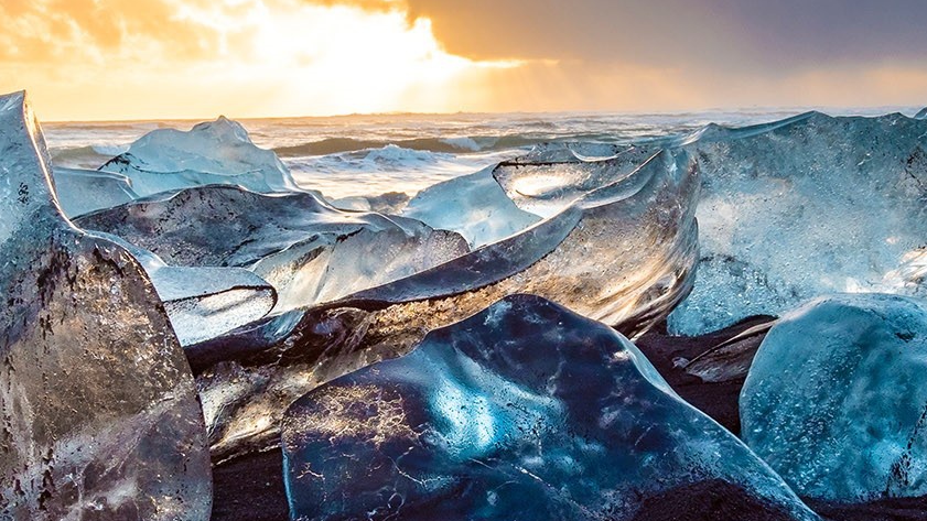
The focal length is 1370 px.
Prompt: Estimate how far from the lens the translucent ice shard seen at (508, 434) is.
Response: Looks like 1.83 m.

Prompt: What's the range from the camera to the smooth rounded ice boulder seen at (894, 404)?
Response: That's 1.97 m.

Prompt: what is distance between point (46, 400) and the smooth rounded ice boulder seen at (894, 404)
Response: Around 1.15 m.

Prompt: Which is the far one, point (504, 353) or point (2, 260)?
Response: Point (504, 353) is the more distant one.

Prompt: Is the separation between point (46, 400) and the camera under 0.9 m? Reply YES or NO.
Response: NO

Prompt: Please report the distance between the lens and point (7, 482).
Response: About 1.53 m from the camera.

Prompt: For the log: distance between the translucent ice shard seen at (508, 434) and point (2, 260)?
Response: Straight line: 0.67 m.

